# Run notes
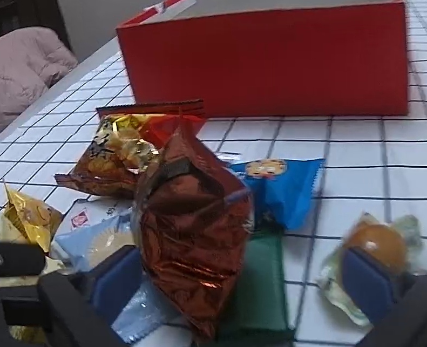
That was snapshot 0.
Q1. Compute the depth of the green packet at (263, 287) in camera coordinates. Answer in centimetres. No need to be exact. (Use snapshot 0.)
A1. About 20 cm

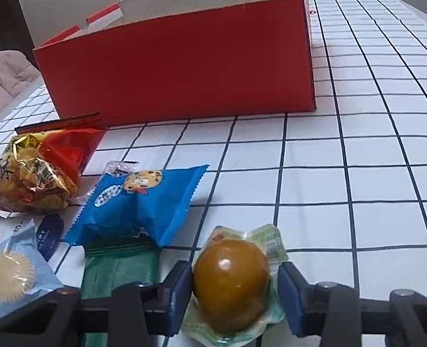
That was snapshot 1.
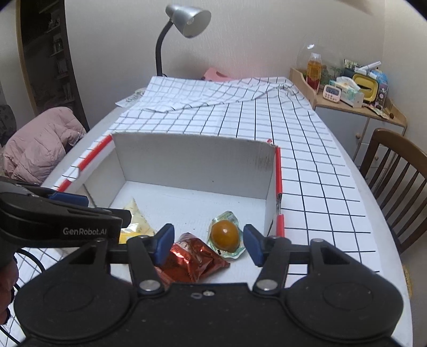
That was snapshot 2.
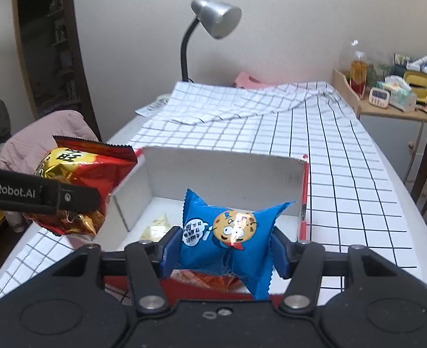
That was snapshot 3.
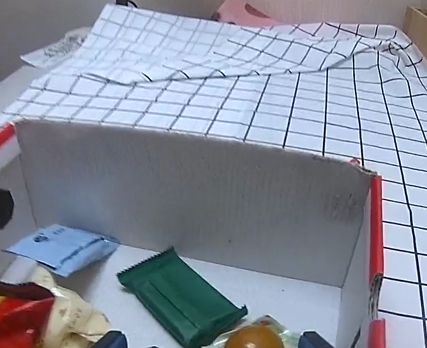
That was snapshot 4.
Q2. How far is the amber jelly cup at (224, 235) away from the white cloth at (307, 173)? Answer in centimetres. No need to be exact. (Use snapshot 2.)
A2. About 24 cm

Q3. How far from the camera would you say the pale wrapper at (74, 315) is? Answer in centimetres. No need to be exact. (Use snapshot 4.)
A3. About 26 cm

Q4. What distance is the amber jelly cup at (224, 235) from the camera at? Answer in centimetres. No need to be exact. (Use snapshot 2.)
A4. About 25 cm

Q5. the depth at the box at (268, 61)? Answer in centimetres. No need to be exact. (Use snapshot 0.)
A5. About 35 cm

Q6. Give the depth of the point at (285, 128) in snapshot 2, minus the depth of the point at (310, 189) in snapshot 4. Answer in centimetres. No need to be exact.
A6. 24 cm

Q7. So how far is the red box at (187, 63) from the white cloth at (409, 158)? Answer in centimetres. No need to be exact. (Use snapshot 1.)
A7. About 20 cm

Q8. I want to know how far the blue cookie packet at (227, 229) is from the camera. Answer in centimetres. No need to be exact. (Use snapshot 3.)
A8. About 13 cm

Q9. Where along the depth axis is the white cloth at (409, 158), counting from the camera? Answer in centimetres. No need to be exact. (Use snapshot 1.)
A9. About 23 cm

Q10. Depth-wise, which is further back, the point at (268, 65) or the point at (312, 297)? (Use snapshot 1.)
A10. The point at (268, 65)

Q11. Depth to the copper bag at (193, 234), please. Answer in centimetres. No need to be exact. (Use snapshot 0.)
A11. About 18 cm

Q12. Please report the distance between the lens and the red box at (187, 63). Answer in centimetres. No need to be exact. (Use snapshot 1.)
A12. About 30 cm

